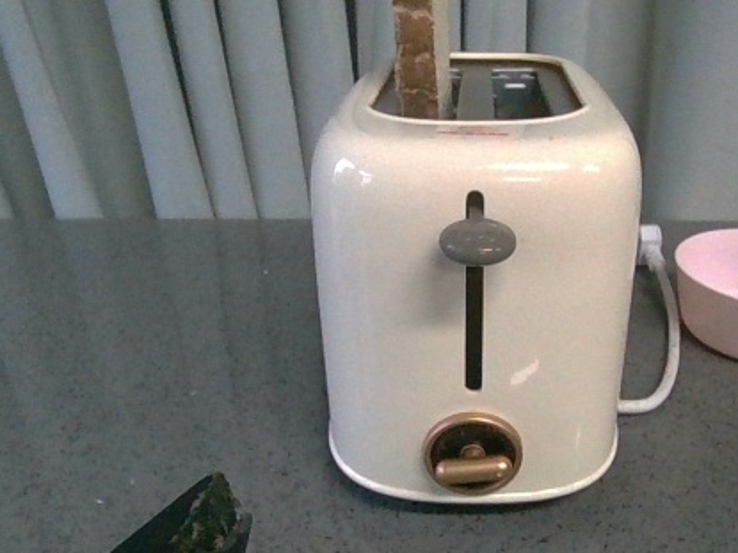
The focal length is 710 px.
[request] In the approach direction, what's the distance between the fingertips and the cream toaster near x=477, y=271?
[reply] Roughly 5.3 in
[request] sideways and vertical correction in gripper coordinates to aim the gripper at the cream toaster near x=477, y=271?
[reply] Left: 0.1 in; down: 1.1 in
